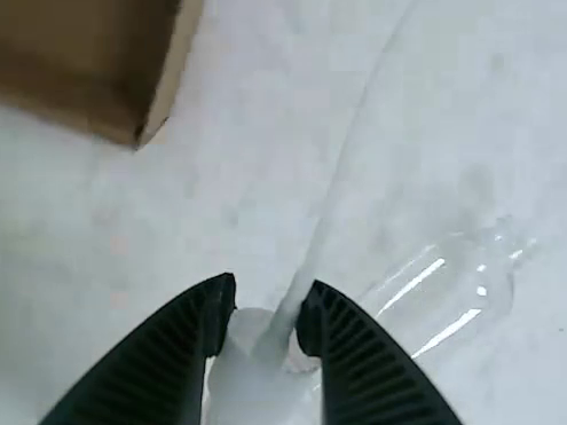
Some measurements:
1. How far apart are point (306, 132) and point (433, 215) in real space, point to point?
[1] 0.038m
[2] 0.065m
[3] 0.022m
[2]
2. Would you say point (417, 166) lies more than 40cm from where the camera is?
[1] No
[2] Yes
[1]
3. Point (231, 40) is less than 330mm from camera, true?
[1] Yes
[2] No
[1]
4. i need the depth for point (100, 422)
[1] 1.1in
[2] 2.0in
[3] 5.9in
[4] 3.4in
[4]
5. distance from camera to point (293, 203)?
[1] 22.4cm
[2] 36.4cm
[1]
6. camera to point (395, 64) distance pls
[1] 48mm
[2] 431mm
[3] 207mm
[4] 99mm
[3]
